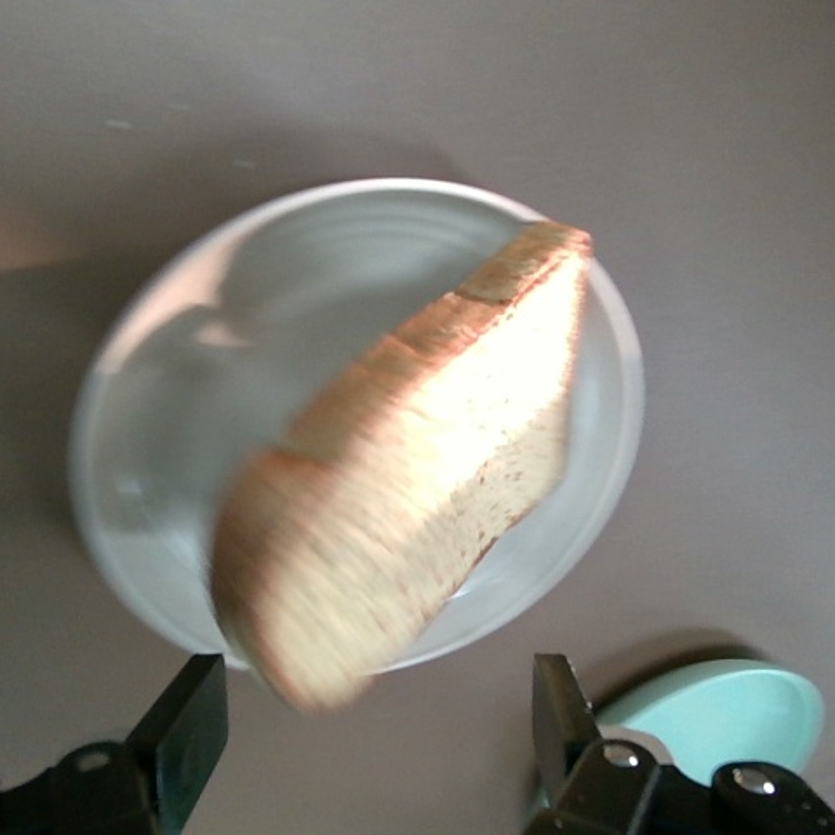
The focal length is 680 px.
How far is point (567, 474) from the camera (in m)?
0.300
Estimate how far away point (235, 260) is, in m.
0.206
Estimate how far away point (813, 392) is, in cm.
33.3
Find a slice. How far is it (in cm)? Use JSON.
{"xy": [352, 529], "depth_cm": 15.9}
